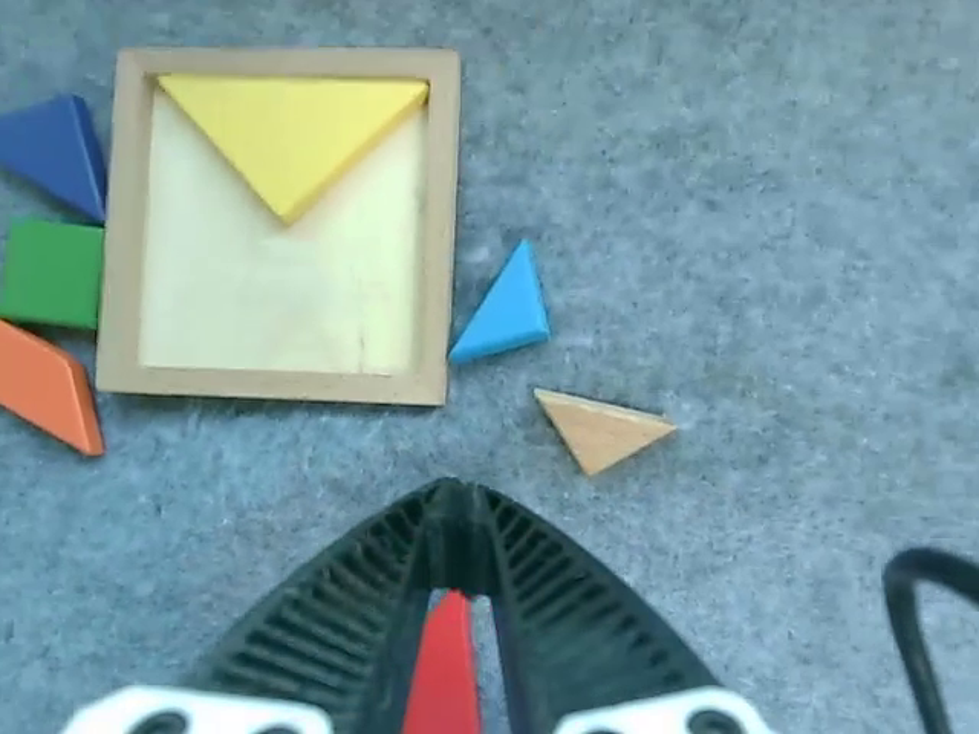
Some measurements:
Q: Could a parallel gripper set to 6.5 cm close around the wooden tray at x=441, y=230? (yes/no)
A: No.
